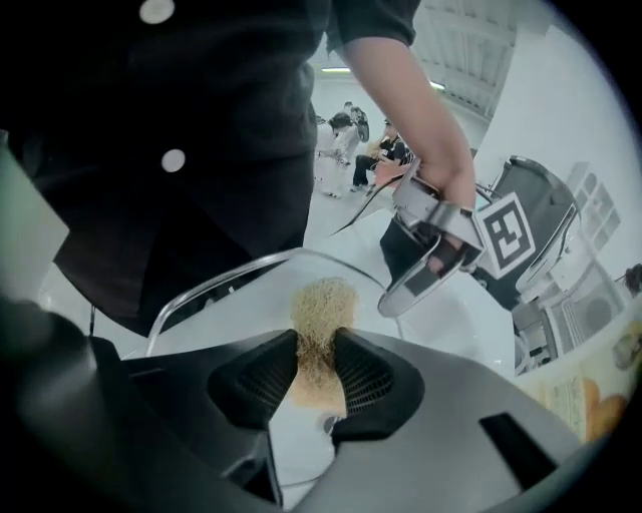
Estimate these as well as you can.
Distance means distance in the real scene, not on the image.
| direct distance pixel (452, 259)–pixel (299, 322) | 6.1 inches. |
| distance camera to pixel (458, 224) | 4.4 inches. |
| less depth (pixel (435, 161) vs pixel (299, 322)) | Pixel (299, 322). |
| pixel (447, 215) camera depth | 4.6 inches. |
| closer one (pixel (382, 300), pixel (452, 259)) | Pixel (452, 259). |
